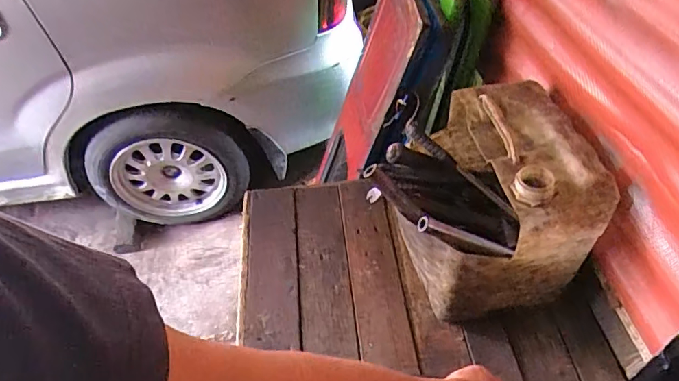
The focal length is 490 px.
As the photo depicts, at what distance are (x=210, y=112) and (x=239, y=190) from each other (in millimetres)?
384

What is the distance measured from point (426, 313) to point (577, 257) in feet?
0.89

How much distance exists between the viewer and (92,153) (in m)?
1.62

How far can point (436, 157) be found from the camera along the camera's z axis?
2.807 feet

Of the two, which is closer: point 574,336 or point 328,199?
point 574,336

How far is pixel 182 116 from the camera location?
1574 mm

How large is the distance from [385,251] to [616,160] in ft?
1.44

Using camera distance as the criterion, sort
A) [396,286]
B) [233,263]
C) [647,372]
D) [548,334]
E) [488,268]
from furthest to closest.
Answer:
[233,263]
[396,286]
[548,334]
[488,268]
[647,372]

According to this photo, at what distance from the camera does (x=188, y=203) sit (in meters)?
1.84

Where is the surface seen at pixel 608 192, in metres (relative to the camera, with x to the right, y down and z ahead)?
(0.365, 0.003, 0.658)

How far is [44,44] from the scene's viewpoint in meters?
1.44

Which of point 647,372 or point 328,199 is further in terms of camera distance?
point 328,199

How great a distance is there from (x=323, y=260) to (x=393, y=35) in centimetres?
53.6

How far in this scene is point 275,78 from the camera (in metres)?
1.63

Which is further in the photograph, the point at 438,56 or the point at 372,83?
the point at 372,83

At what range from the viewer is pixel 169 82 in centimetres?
132.4

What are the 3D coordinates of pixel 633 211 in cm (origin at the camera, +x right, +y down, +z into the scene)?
(40.7, 2.9, 67.2)

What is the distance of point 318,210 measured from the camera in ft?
3.33

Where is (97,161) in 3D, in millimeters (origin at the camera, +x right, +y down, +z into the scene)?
(-819, -99, 1641)

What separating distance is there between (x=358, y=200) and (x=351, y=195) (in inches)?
0.73

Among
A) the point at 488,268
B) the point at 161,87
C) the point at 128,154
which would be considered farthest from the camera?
the point at 128,154

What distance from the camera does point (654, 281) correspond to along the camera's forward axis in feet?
2.23

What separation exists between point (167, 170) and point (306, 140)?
509mm
